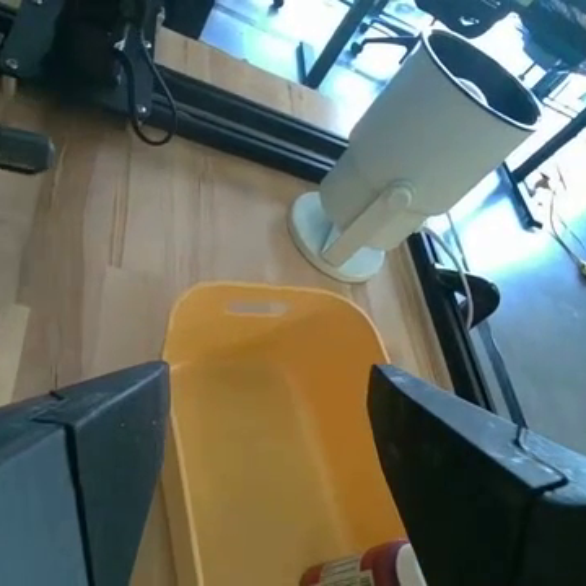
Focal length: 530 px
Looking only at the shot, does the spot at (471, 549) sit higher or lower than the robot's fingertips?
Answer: In the shot, the spot at (471, 549) appears lower than the robot's fingertips.
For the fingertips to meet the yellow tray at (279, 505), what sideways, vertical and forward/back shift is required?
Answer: It's 22 mm right, 185 mm down and 166 mm forward.
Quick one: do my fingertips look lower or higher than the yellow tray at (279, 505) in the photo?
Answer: The fingertips are higher in the photo.
